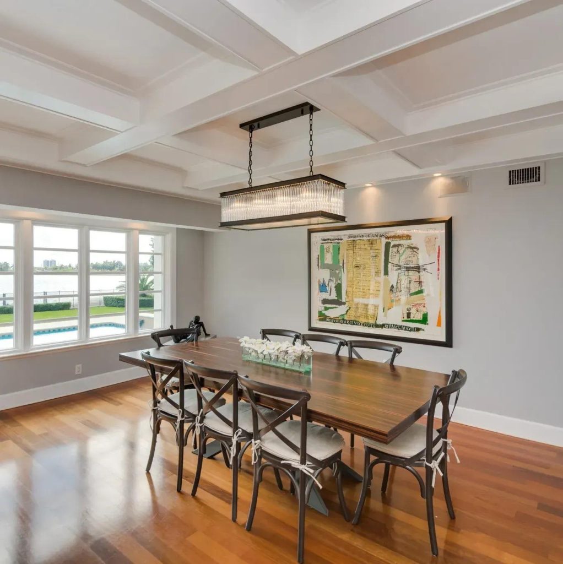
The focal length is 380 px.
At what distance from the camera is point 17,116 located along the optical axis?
2.98 m

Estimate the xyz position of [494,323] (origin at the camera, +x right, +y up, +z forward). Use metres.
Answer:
(2.06, -0.40, 3.63)

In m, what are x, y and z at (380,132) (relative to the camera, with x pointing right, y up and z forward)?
(0.74, 1.11, 2.79)

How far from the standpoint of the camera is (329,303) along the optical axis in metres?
4.66

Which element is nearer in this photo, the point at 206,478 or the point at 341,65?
the point at 341,65

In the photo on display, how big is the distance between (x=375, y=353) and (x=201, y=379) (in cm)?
232

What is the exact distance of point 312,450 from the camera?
2.19 metres

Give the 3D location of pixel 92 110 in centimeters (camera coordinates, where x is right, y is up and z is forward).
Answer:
(-123, 111, 244)

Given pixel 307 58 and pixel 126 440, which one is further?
pixel 126 440

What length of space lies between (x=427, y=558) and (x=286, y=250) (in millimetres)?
3722

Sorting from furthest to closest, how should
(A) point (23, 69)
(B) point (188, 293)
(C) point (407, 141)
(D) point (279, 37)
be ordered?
(B) point (188, 293), (C) point (407, 141), (A) point (23, 69), (D) point (279, 37)

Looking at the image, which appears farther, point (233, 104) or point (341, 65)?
point (233, 104)

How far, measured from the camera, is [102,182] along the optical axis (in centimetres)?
412

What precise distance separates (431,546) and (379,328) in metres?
2.41

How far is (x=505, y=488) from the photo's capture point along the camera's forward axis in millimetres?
2689

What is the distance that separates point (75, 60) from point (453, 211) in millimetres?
3436

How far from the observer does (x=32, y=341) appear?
4582mm

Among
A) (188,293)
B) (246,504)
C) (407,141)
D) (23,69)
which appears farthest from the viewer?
(188,293)

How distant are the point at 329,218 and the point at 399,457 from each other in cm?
159

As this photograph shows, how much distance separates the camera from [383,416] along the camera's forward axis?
1966mm

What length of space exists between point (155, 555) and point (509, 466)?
8.83 feet

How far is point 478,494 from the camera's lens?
262 centimetres

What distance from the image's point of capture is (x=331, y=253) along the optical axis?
15.2 feet
